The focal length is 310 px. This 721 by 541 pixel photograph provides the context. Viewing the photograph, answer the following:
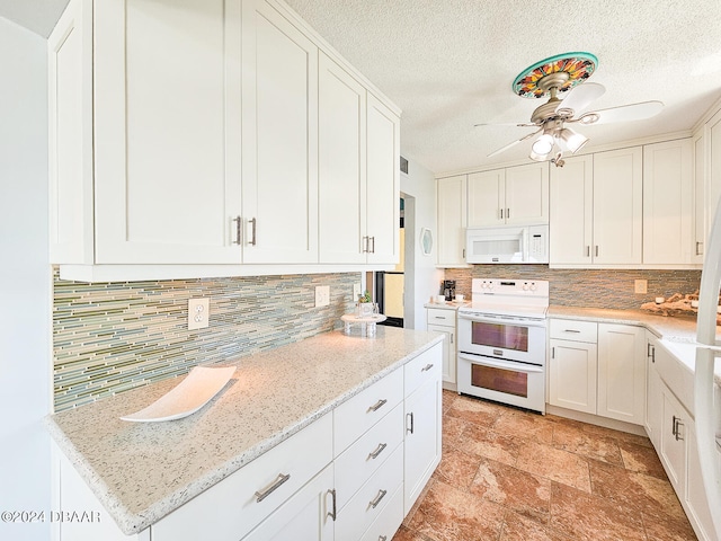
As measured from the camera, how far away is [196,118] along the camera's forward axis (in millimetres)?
958

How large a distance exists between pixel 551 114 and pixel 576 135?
189 mm

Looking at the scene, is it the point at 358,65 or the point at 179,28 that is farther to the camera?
the point at 358,65

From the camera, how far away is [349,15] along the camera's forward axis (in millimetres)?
1345

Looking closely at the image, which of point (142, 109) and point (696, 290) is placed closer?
point (142, 109)

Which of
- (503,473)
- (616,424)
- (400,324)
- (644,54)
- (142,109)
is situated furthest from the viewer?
(400,324)

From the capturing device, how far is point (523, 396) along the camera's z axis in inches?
111

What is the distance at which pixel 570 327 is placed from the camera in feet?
8.69

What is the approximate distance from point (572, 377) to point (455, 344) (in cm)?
101

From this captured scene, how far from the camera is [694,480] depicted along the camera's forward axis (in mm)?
1453

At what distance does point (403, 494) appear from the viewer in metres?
1.54

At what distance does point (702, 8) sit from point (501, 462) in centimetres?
255

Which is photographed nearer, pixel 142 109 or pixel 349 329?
pixel 142 109

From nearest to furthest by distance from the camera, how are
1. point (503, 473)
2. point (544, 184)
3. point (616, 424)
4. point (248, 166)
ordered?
point (248, 166), point (503, 473), point (616, 424), point (544, 184)

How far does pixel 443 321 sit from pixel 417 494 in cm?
180

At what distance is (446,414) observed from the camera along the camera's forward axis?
279 cm

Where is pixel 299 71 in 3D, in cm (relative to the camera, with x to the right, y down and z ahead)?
(-26, -85, 133)

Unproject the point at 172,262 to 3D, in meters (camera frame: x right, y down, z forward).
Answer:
(-0.55, -0.02, 0.91)

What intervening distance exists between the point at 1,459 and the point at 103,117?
1.08 metres

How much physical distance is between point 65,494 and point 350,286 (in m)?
1.58

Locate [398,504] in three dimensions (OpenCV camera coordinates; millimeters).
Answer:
(183, 1132, 1497)

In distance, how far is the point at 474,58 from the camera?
5.17ft

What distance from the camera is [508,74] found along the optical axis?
1.71 metres
